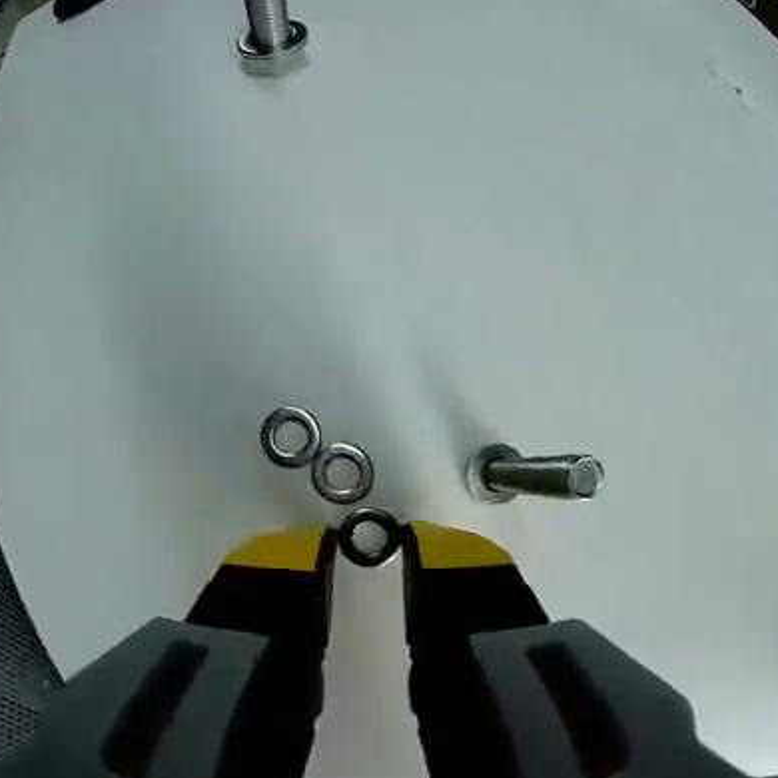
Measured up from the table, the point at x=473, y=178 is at 0 cm.
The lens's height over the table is 14 cm.
